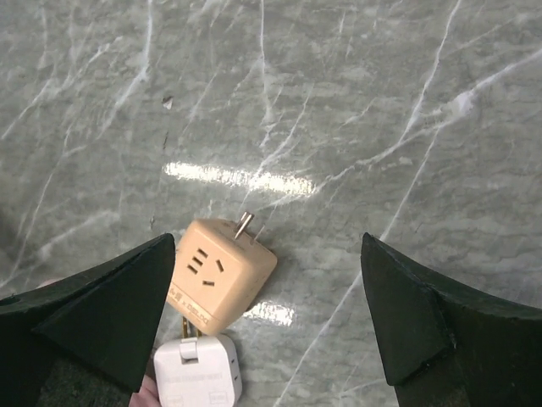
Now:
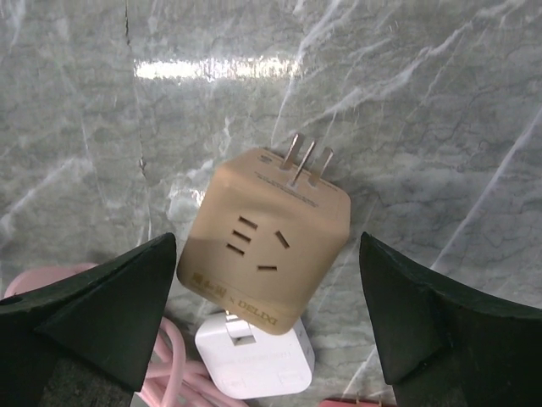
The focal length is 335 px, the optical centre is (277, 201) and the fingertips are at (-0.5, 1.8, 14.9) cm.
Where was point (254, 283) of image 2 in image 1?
[199, 293]
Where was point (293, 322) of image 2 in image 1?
[220, 329]
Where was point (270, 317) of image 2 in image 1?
[204, 318]
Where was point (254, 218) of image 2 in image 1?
[206, 250]
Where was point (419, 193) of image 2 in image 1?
[323, 263]
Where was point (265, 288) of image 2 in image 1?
[205, 297]
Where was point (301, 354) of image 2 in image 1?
[229, 377]
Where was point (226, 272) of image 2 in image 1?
[184, 283]
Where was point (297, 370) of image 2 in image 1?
[225, 391]
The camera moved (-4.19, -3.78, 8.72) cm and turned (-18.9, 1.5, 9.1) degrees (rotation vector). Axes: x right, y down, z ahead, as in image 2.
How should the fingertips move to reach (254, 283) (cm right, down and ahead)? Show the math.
Match in image 1: (199, 293)
Lens distortion: small
Corrected for the turn = (199, 293) rotated by (18.9, -1.5, -9.1) degrees = (199, 192)
Shift in y = 192 - 283 = -91 px
Pixels from centre = 192 - 201 = -9 px
Depth = (focal length · move down - pixels from centre · move ahead) / shift = (335 · (-3.78) - (-9) · 8.72) / (-91) = (-1266.3 - (-78.48)) / (-91) = -1187.82 / (-91) = 13.1 cm
Right of the camera = (x - centre x) · depth / focal length = (254 - 277) · 13.1 / 335 = -0.9 cm
Down from the camera = (y - centre y) · depth / focal length = (283 - 201) · 13.1 / 335 = 3.2 cm
Offset = (right, down, depth) - fingertips = (-0.9, 3.2, 13.1) - (-0.5, 1.8, 14.9) = (-0.4, 1.4, -1.8) cm
Between the fingers? yes
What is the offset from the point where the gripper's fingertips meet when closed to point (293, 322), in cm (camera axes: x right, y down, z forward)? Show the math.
Match in image 1: (220, 329)
Lens distortion: small
Corrected for the turn = (220, 329) rotated by (18.9, -1.5, -9.1) degrees = (226, 221)
Shift in y = 221 - 322 = -101 px
Pixels from centre = 221 - 201 = 20 px
Depth = (focal length · move down - pixels from centre · move ahead) / shift = (335 · (-3.78) - 20 · 8.72) / (-101) = (-1266.3 - 174.4) / (-101) = -1440.7 / (-101) = 14.3 cm
Right of the camera = (x - centre x) · depth / focal length = (293 - 277) · 14.3 / 335 = 0.7 cm
Down from the camera = (y - centre y) · depth / focal length = (322 - 201) · 14.3 / 335 = 5.2 cm
Offset = (right, down, depth) - fingertips = (0.7, 5.2, 14.3) - (-0.5, 1.8, 14.9) = (1.2, 3.4, -0.6) cm
Between the fingers? maybe
